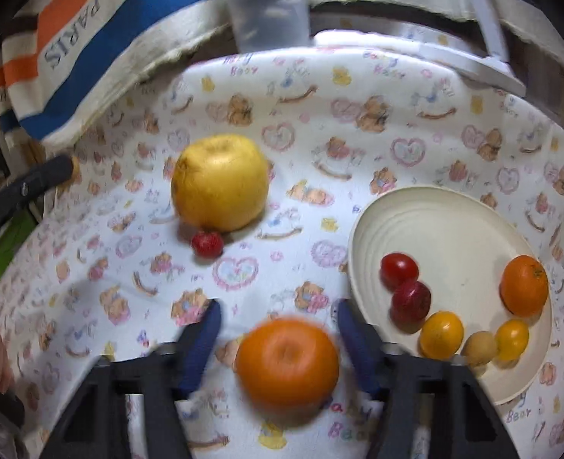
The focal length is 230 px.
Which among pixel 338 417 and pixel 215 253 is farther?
pixel 215 253

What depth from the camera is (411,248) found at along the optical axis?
0.548 feet

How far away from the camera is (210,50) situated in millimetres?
207

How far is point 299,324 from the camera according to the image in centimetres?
9.8

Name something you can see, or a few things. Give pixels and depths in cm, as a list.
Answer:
- small red fruit [208,244]: 17.5 cm
- orange [287,362]: 8.3 cm
- cream plate [454,222]: 17.9 cm
- pomelo [221,182]: 16.7 cm

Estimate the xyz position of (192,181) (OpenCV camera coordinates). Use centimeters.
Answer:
(-6.7, -3.7, 16.4)

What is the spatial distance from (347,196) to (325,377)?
18.1 cm

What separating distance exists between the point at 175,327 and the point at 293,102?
8.44 inches

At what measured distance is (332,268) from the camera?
0.169 meters

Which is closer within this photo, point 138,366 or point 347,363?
point 138,366

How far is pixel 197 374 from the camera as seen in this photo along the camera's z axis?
71 mm

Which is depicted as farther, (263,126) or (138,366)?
(263,126)

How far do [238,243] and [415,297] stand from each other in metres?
0.143

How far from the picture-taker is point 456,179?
190 millimetres

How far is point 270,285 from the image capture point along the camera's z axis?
162mm

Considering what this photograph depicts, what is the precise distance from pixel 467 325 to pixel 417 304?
2.19 inches

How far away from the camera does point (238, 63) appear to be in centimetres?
18.0

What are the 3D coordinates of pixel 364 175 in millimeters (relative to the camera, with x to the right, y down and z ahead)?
(85, -56, 226)
